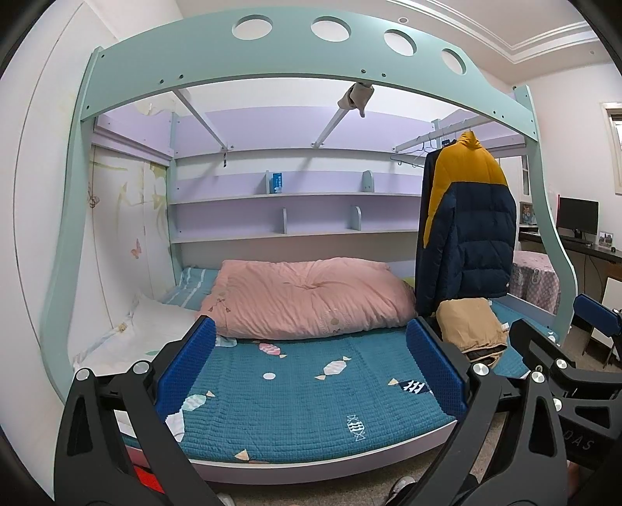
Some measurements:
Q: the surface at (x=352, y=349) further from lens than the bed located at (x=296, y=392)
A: Yes.
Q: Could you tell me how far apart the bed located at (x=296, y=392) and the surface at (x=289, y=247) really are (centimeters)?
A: About 104.4 cm.
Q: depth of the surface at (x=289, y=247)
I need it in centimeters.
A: About 159.7 cm.
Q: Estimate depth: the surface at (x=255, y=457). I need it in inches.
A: About 17.1 in.
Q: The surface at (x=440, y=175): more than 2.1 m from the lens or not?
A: No.
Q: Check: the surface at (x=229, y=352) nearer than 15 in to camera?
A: No.
